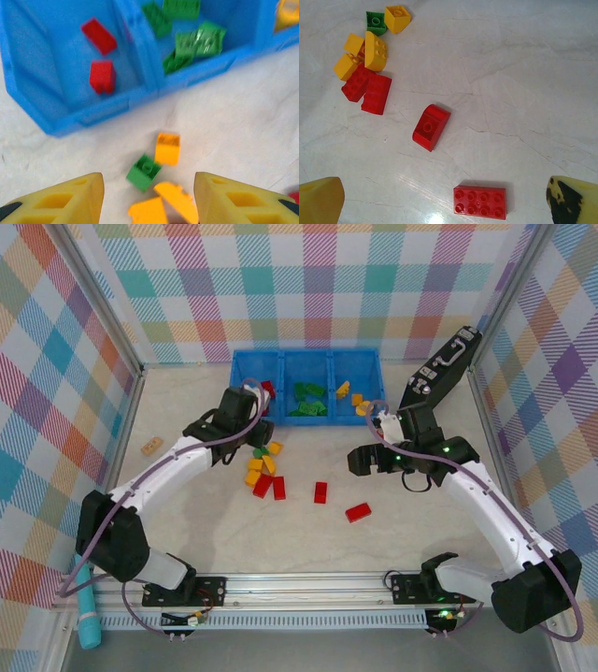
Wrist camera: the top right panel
To grasp the legos seen at (479,202), what opening width is needed in cm? Round it.
3 centimeters
The legos seen at (479,202) length in cm? Round it.
6 centimeters
distance camera the legos seen at (479,202)
I need it in cm. Round it.
25 centimeters
